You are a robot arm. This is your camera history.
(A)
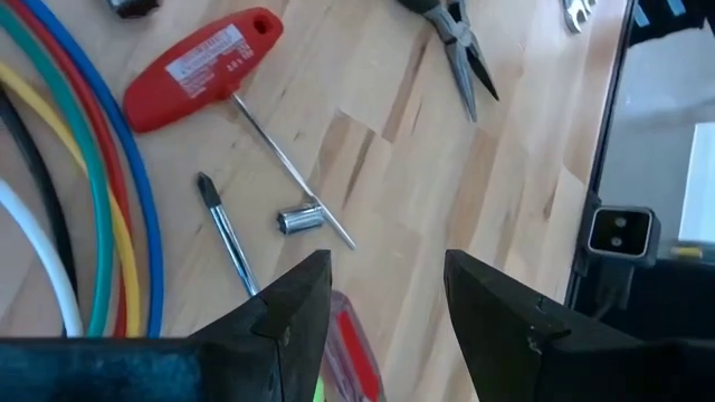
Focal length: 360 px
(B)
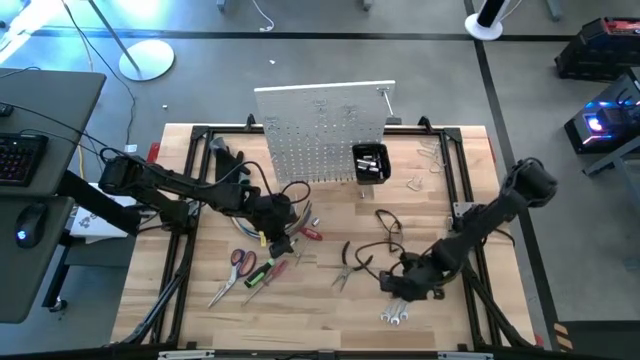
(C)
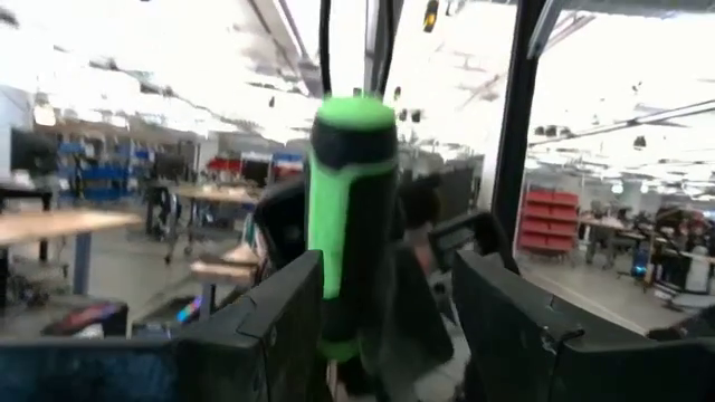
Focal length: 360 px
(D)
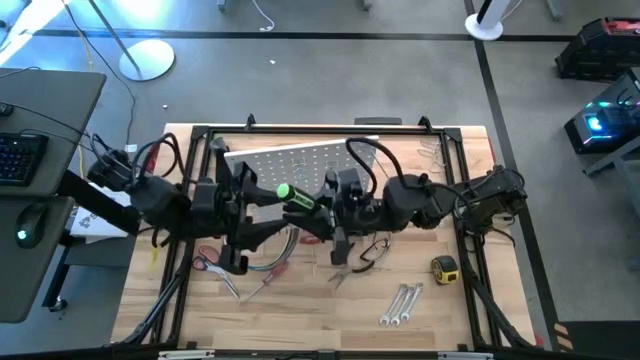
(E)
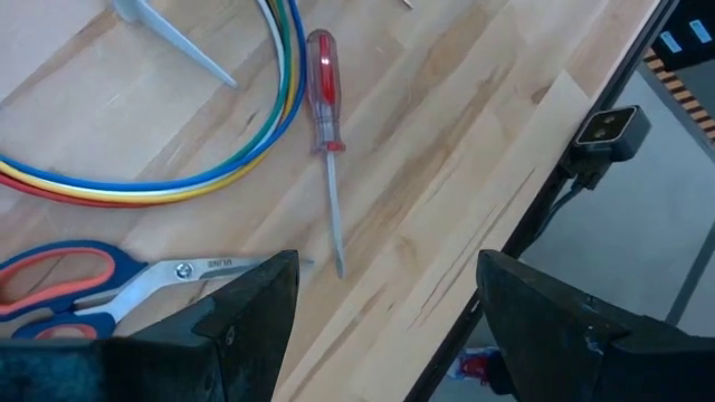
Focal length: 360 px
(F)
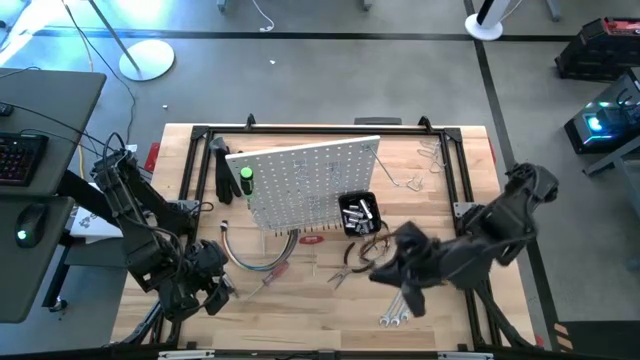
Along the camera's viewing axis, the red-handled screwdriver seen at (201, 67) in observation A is 6 in out.
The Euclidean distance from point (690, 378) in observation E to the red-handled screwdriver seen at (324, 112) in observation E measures 10 in.
